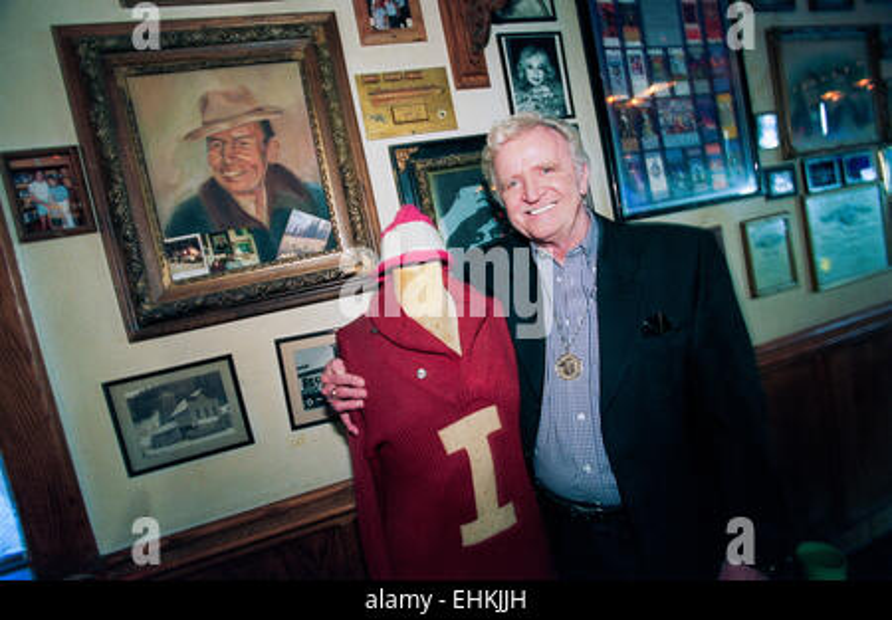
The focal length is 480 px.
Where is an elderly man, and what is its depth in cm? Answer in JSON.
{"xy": [625, 379], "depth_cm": 97.8}
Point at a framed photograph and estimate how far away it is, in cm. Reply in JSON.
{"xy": [221, 163], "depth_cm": 120.4}
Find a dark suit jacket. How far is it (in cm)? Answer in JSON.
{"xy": [665, 395], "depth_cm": 99.0}
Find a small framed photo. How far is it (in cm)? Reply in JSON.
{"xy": [177, 414], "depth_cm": 119.7}
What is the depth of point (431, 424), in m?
0.99
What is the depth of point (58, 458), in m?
1.10
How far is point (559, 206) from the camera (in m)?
1.04
